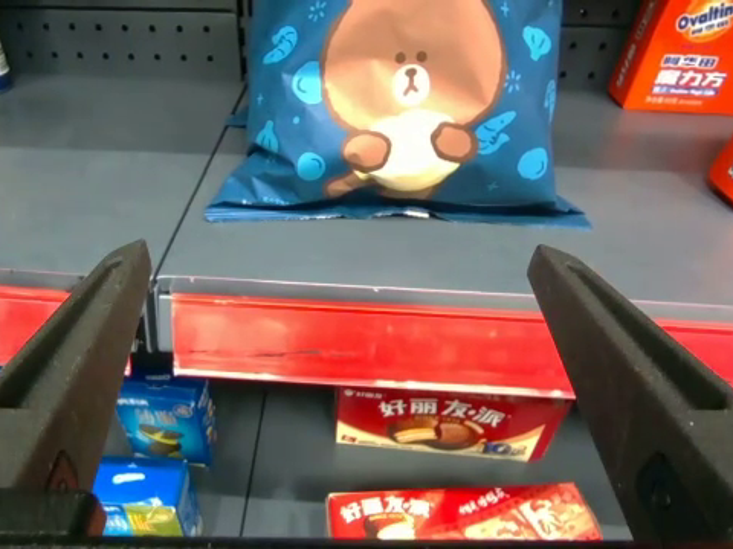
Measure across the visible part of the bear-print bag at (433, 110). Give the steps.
Real span ≈ 16.0 cm
Endpoints: (249, 108), (553, 112)
Apparent span = √((553 − 249)² + (112 − 108)²) = 304 px
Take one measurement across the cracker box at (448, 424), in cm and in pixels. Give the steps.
Real span ≈ 24.3 cm
Endpoints: (338, 418), (554, 430)
Apparent span = √((554 − 338)² + (430 − 418)²) = 216 px
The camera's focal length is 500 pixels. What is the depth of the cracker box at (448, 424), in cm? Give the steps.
Depth = focal length × real span / apparent span = 500 × 24.3 / 216 = 56.2 cm
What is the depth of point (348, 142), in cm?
24.5
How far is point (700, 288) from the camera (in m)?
0.235
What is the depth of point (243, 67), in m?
0.462
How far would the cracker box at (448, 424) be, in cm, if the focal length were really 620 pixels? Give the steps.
Depth = focal length × real span / apparent span = 620 × 24.3 / 216 = 69.8 cm
